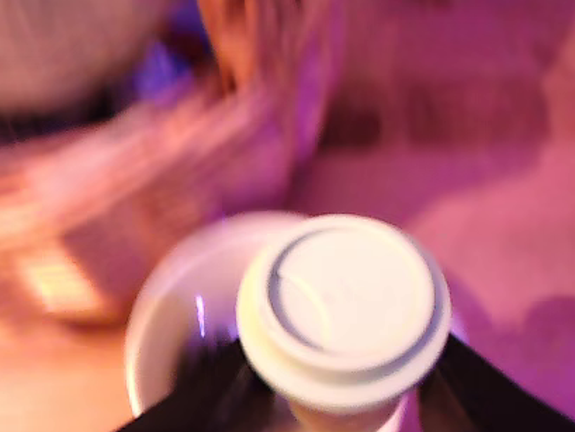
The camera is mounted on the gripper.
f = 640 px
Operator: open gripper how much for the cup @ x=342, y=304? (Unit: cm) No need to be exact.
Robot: 3 cm
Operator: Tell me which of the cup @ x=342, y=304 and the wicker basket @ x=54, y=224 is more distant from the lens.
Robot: the wicker basket
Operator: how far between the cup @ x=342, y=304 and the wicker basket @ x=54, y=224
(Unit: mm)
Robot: 101 mm
